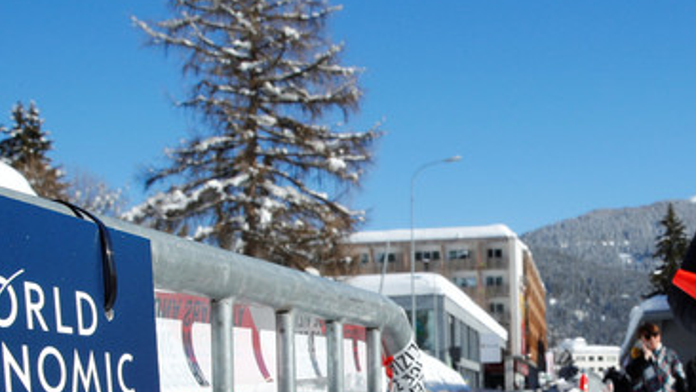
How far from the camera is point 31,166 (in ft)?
158

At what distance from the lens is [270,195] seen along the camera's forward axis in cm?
3029

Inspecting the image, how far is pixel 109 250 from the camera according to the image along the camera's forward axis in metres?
1.54

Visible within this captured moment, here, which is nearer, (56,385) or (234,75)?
(56,385)

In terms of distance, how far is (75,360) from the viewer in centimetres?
142

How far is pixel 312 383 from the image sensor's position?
2.91m

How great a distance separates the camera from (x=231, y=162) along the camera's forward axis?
30.4 metres

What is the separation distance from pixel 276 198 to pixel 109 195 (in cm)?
3062

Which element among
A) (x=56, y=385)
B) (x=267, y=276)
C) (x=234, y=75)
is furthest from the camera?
(x=234, y=75)

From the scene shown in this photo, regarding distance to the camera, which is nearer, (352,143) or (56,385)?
(56,385)

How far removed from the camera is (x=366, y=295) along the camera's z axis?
257 centimetres

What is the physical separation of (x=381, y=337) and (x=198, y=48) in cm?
2828

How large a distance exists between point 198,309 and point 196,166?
28.6 meters

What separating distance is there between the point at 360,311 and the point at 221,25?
93.9 feet

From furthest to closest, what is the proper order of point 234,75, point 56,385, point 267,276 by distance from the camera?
point 234,75
point 267,276
point 56,385

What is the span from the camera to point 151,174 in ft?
99.7

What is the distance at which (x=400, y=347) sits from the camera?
281 centimetres

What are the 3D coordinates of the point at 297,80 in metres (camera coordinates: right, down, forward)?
(-1.40, -3.27, 31.50)

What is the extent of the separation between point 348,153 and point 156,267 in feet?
97.1

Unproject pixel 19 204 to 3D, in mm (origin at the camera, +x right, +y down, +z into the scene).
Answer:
(-405, 12, 1397)

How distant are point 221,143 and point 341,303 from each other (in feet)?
91.6

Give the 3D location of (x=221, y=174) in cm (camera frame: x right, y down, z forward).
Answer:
(-343, -58, 3030)

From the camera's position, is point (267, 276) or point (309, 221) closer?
point (267, 276)
